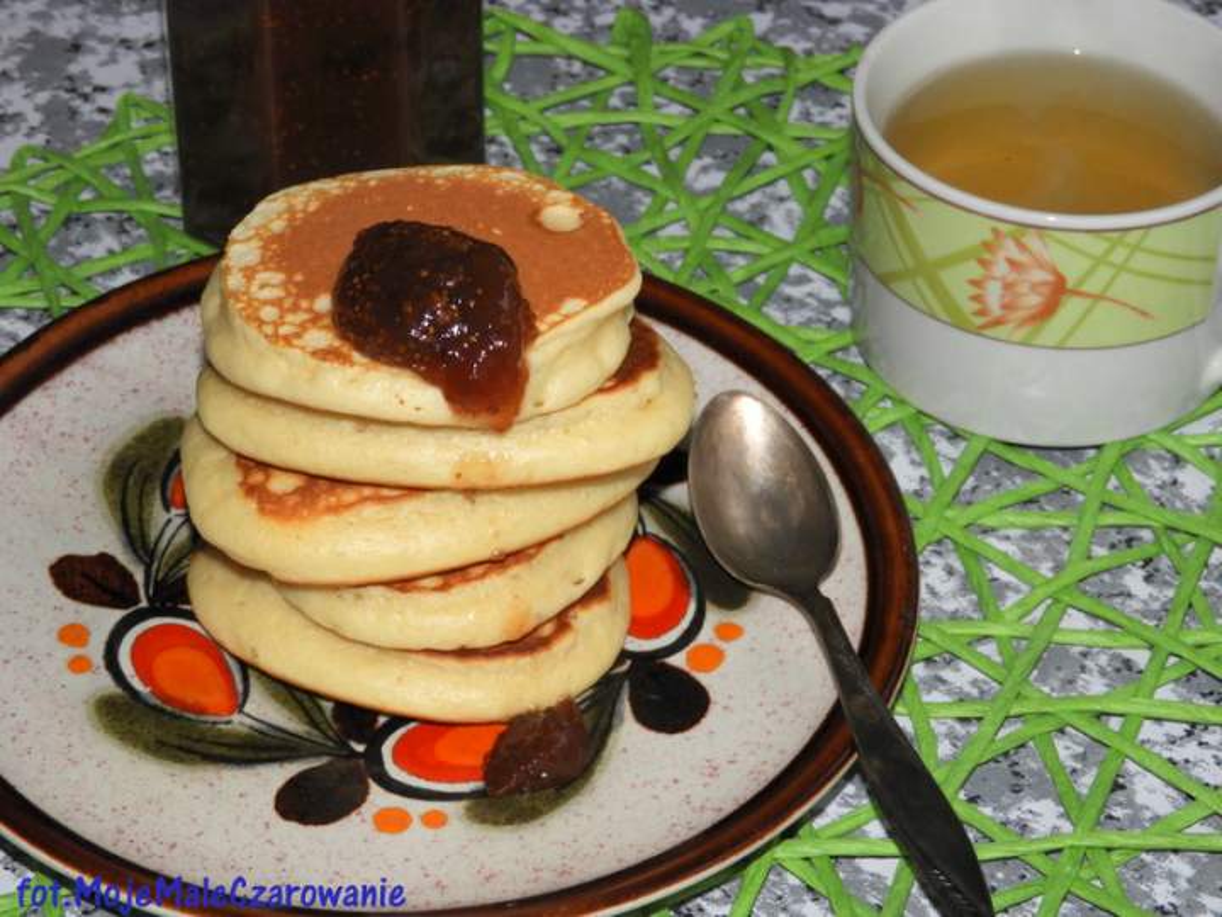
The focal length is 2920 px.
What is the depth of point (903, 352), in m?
0.663
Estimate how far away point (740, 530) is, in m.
0.614
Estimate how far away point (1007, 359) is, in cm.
64.7
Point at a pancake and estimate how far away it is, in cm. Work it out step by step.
Position in the image: (469, 449)
Edges: (218, 438), (689, 418)
Apparent span = √((689 - 218)² + (438 - 418)²) = 471 px
Real span ≈ 9.1 cm
Distance from the camera = focal length × real span / apparent span = 2920 × 9.1 / 471 = 56.4 cm
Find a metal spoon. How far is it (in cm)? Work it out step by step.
Position in the image: (790, 566)
Edges: (713, 403), (968, 912)
Apparent span = √((968 - 713)² + (912 - 403)²) = 569 px
Real span ≈ 11.9 cm
Distance from the camera = focal length × real span / apparent span = 2920 × 11.9 / 569 = 61.1 cm
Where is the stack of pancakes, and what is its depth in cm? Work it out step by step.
Position in the image: (411, 472)
Edges: (396, 712), (457, 167)
Apparent span = √((457 - 396)² + (712 - 167)²) = 548 px
Real span ≈ 10.7 cm
Distance from the camera = focal length × real span / apparent span = 2920 × 10.7 / 548 = 57.0 cm
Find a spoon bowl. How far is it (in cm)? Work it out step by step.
Position in the image: (761, 496)
Edges: (717, 398), (801, 586)
Apparent span = √((801 - 717)² + (586 - 398)²) = 206 px
Real span ≈ 4.4 cm
Distance from the camera = focal length × real span / apparent span = 2920 × 4.4 / 206 = 62.4 cm
